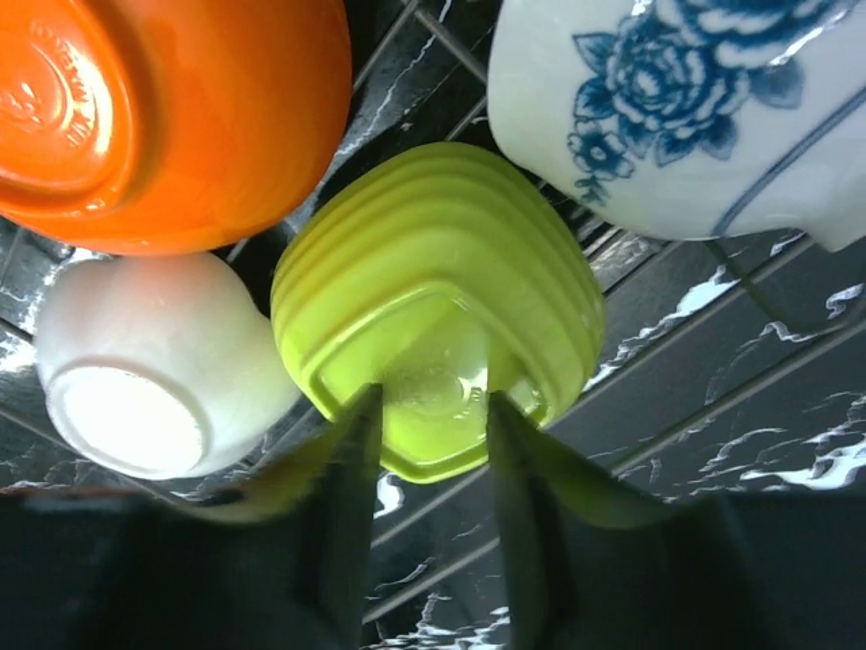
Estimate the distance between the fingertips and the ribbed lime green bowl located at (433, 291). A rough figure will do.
3 cm

